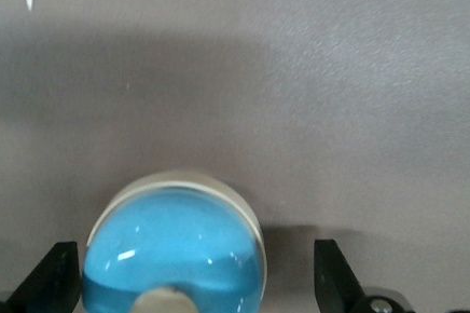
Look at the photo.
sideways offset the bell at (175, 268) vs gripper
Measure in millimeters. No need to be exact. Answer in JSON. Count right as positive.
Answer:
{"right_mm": -3}
